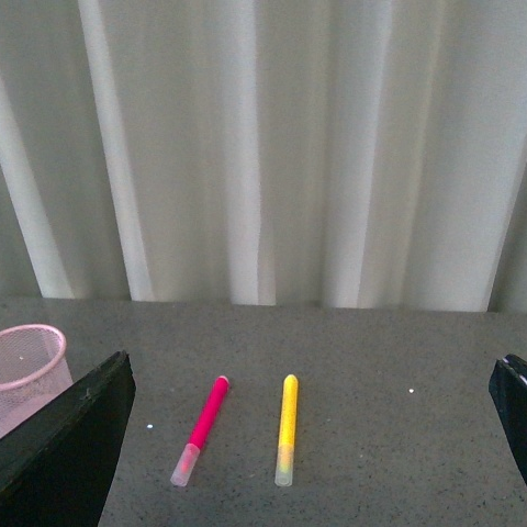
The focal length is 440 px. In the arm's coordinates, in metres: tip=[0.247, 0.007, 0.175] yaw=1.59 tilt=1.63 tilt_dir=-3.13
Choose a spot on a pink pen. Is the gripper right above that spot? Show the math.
Pink pen: pixel (192, 450)
Where the gripper would land: below the picture
Error right in the picture ≈ -0.090 m
Error up in the picture ≈ 0.214 m
Picture right, in the arm's axes = (cos(yaw), sin(yaw)) = (cos(1.59), sin(1.59)) = (-0.019, 1.000)
Picture up, in the arm's axes = (-sin(yaw), cos(yaw)) = (-1.000, -0.019)
Move = error right × picture right + error up × picture up = -0.090 × (-0.019, 1.000) + 0.214 × (-1.000, -0.019) = (-0.212, -0.094) m
New position = tip + move = (0.247, 0.007) + (-0.212, -0.094) = (0.035, -0.087) m
Length of the move = √((-0.212)² + (-0.094)²) = 0.232 m
Lined up (within 0.02 m)? 0.232 ≥ 0.02, so no
